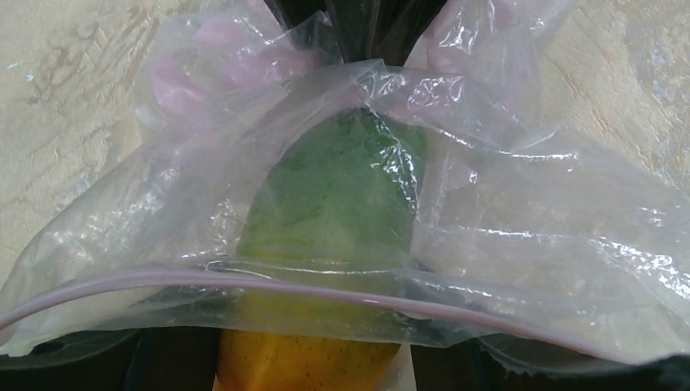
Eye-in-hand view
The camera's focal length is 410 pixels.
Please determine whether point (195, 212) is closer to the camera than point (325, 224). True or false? false
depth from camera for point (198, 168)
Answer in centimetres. 18.7
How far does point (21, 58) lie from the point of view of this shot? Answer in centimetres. 21.1
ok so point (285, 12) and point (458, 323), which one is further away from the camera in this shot point (285, 12)
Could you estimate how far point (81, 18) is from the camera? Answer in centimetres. 21.5
